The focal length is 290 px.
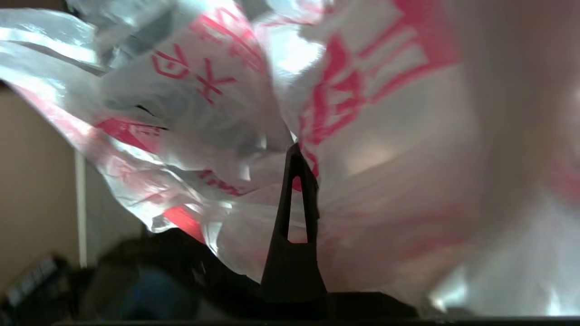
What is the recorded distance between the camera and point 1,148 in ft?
1.992

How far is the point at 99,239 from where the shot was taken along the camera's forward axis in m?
0.737

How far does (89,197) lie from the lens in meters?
0.727
